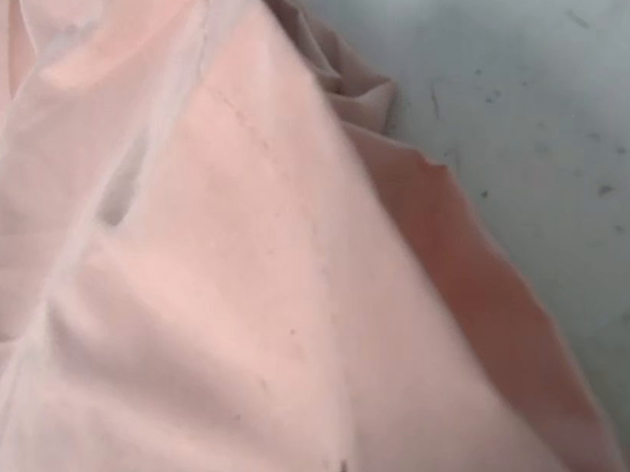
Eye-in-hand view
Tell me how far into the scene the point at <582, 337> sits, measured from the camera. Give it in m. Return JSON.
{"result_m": 0.079}
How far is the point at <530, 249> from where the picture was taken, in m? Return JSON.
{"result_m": 0.087}
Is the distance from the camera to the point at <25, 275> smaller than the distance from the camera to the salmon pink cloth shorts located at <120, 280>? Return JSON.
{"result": false}
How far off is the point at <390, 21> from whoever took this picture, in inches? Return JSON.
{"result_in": 4.5}
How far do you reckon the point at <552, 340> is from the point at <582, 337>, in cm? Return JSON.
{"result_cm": 0.4}
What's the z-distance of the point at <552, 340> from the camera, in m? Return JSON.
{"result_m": 0.081}
